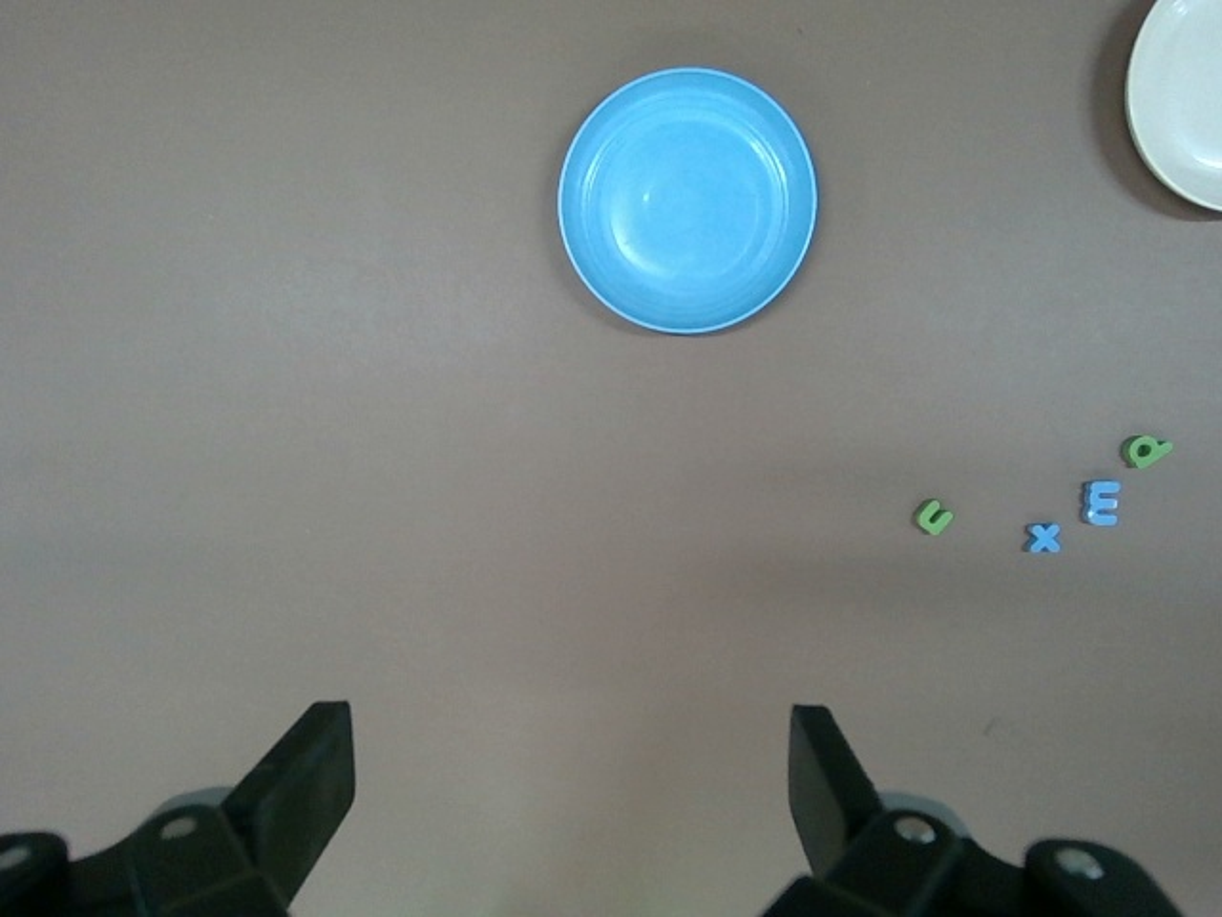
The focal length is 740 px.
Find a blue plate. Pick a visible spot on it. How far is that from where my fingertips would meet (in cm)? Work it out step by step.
Where the fingertips would meet: pixel (570, 746), depth ~ 16.4 cm
Blue plate: pixel (690, 191), depth ~ 58.8 cm
Ahead = object depth - fingertip depth = 58.8 - 16.4 = 42.4 cm
Right of the fingertips ~ 6.9 cm
Down from the fingertips ~ -28.1 cm
Straight-line distance = sqrt(ahead**2 + right**2 + down**2) = sqrt(42.4**2 + 6.9**2 + (-28.1)**2) = 51.3 cm
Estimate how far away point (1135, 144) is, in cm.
56.6
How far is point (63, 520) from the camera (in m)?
0.641
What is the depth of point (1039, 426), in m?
0.610
